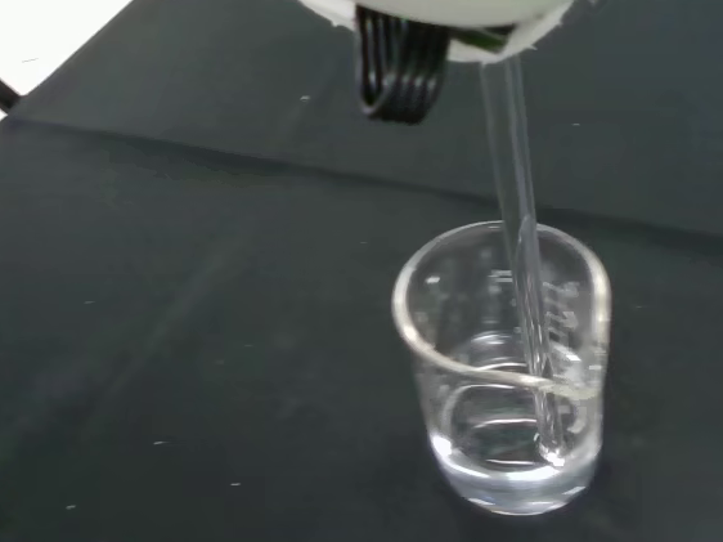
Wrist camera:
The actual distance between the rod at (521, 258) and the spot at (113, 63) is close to 43 cm.
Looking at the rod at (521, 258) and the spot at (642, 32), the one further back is the spot at (642, 32).
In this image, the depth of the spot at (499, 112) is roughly 47 cm.
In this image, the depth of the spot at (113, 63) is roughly 60 cm.
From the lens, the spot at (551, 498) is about 30 cm away.
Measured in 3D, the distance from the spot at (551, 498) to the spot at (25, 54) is 222 cm.
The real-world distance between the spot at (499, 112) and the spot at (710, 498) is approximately 25 cm.
